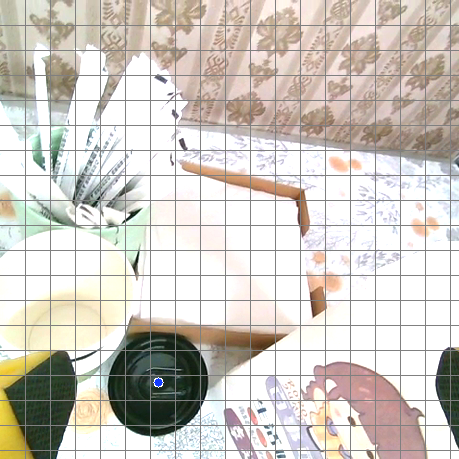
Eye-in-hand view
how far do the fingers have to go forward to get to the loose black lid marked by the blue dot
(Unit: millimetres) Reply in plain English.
Looks like 186 mm.
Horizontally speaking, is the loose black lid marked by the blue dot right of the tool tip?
no
